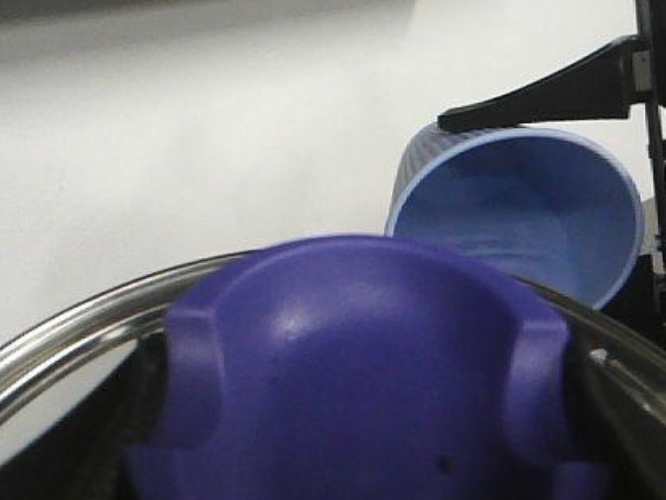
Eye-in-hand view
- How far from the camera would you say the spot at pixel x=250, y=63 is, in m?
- 0.444 metres
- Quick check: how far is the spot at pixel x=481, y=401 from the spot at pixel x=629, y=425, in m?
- 0.025 metres
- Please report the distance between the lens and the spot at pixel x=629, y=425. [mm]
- 97 millimetres
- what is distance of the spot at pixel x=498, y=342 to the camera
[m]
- 0.121 metres
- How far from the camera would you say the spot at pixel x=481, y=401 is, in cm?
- 11.8 centimetres
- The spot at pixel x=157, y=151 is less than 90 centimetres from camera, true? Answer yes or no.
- yes
